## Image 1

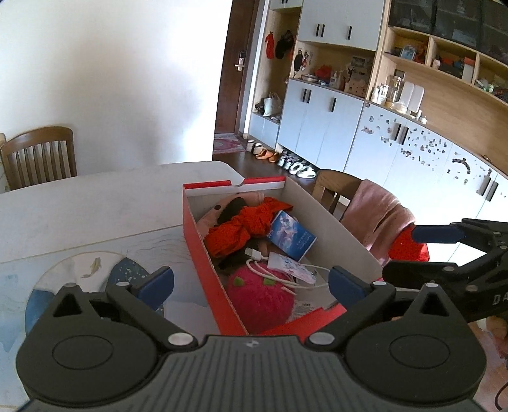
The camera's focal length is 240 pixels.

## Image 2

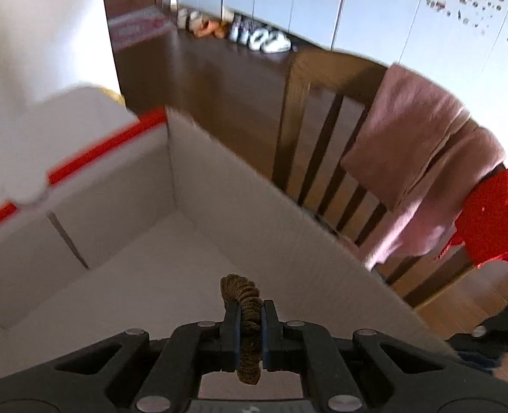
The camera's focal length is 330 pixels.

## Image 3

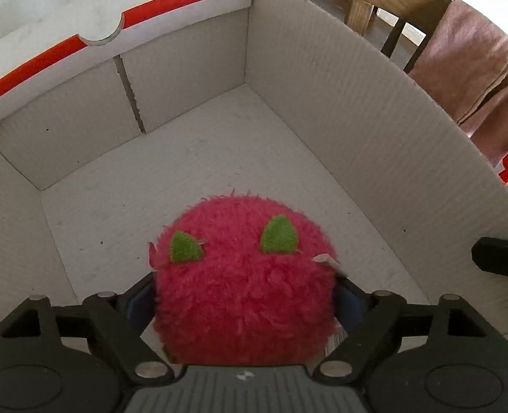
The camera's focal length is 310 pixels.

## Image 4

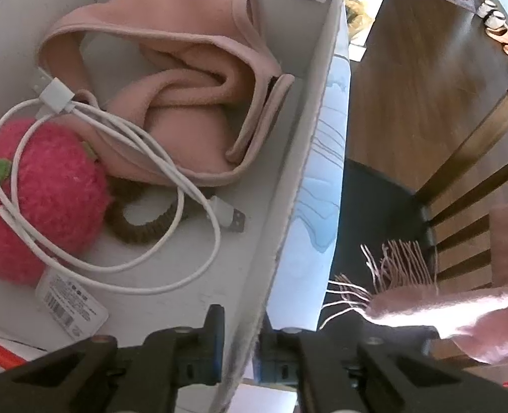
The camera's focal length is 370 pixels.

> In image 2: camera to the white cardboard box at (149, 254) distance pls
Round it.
approximately 0.3 meters
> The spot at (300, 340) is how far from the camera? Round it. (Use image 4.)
approximately 0.1 meters
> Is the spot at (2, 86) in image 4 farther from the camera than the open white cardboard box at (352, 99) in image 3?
yep
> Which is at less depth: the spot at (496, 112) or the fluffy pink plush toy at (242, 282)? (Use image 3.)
the fluffy pink plush toy at (242, 282)
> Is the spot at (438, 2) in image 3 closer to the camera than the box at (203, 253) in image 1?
nope
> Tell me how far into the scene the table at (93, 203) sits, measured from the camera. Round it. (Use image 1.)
approximately 0.5 meters
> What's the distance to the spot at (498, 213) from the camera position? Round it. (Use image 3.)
approximately 0.1 meters
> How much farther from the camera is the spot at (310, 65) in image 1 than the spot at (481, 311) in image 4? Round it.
2.0 meters
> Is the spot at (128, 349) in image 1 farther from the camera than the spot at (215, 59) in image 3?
nope
